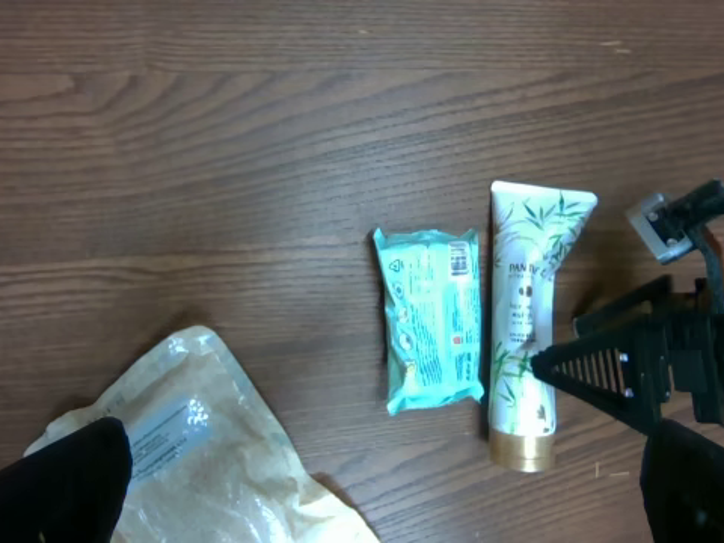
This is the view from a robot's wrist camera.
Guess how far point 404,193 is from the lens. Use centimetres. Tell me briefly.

The camera is separated from point 404,193 by 36.8cm.

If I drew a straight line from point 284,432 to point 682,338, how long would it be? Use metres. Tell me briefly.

distance from point 284,432 to point 682,338 is roughly 0.259m

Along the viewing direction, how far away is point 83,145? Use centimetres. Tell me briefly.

Looking through the camera, point 83,145 is about 32.9cm away.

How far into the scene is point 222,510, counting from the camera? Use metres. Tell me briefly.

Along the camera's viewing axis, point 222,510 is 0.320m out.

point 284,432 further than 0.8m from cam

no

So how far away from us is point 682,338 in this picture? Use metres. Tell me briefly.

Point 682,338 appears at a camera distance of 0.261m.

